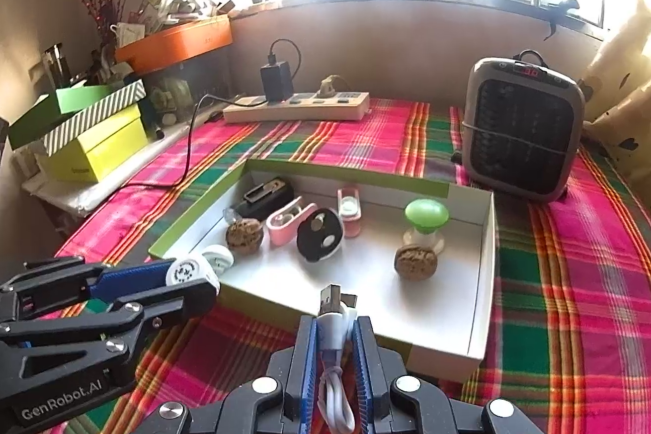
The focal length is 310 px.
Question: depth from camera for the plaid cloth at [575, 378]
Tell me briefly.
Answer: 137 mm, roughly.

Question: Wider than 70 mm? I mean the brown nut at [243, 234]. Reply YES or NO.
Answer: NO

